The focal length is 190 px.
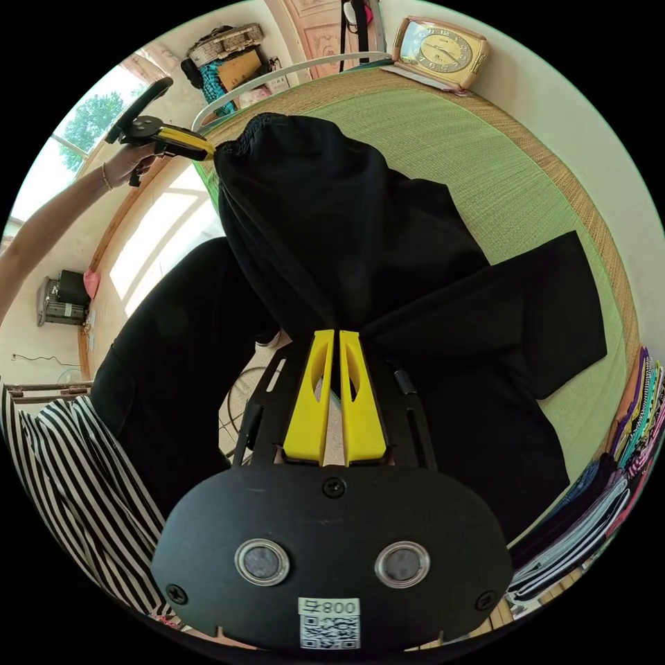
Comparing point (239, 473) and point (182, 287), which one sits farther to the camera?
point (182, 287)

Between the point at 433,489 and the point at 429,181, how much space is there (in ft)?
1.031

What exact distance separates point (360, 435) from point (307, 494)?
0.029 meters

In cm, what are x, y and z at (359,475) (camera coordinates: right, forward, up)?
(0.7, 4.7, -3.9)

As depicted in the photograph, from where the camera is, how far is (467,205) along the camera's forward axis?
217 mm

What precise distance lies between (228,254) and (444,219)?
31.0 cm

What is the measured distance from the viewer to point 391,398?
0.255ft

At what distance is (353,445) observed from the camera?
61 mm

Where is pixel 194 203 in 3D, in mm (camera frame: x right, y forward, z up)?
(-1009, 961, 963)

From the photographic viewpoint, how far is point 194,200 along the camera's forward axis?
96.4cm

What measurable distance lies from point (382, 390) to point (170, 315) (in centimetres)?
27.1

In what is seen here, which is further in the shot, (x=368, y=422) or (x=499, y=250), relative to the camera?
(x=499, y=250)

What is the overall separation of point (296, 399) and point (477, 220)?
336 mm

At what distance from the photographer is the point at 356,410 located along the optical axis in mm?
73

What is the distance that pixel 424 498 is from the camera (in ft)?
0.132

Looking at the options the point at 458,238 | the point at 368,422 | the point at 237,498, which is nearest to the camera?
the point at 237,498

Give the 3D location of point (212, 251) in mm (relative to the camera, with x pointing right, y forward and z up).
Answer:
(-186, 242, 131)

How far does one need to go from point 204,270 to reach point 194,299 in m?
0.045

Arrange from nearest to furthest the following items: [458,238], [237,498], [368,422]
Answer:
[237,498]
[368,422]
[458,238]

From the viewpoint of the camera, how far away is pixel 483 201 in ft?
0.696

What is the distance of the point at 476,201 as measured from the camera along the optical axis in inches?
8.43

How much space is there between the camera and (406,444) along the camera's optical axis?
6.1 cm

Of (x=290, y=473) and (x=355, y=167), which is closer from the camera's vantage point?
(x=290, y=473)
